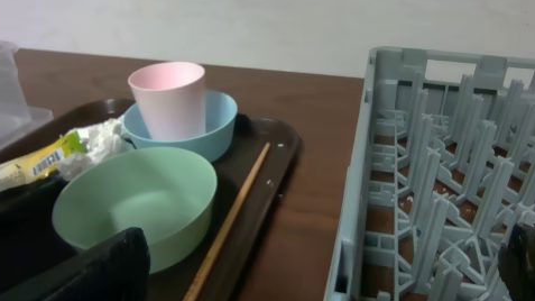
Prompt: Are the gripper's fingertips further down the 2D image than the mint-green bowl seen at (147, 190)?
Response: Yes.

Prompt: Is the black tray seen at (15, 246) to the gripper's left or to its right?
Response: Left.

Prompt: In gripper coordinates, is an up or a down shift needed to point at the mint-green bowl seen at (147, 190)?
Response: Down.

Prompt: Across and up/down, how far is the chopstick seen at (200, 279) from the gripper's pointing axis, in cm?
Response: 8.9 centimeters to the left, 14.2 centimeters down.

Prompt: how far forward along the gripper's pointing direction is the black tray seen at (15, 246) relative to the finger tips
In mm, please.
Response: Around 151 millimeters.

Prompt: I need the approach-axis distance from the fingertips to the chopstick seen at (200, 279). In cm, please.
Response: Around 12.3 centimeters.

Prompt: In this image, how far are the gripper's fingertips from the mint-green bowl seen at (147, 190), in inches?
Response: Around 11.5 inches.

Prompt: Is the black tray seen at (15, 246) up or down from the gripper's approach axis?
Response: Down.

